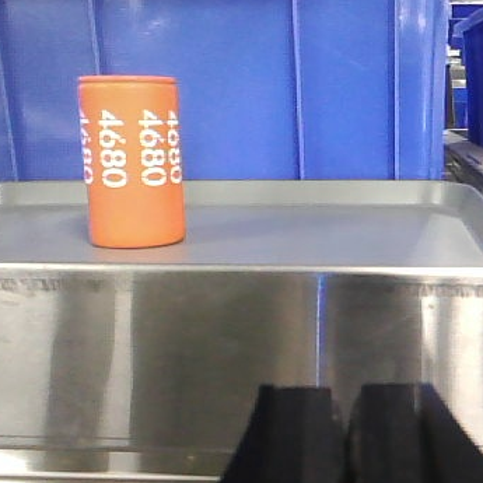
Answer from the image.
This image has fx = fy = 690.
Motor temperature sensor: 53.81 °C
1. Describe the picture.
An orange cylinder marked 4680 stands on a grey metal tray in front of a large blue plastic bin, with dark gripper fingers at the bottom.
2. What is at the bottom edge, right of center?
It is the dark, blurry pair of gripper fingers.
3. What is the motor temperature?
53.81 °C
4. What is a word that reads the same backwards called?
It is called a palindrome.
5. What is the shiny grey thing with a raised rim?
It is a metal tray.
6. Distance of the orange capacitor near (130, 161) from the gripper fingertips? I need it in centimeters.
23.9 centimeters
